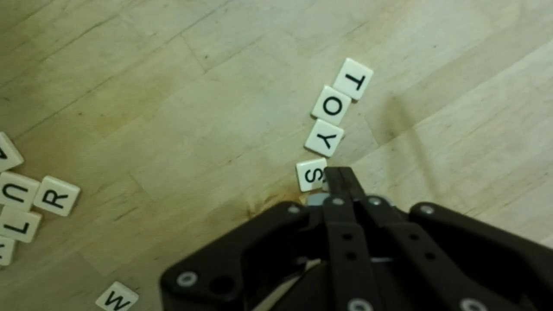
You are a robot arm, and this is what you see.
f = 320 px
**Question:** Give me the width of the tile located at (x=354, y=77), please. (Unit: centimeters) A rough figure will do. Answer in a sentence.
**Answer:** The width of the tile located at (x=354, y=77) is 2 centimetres.

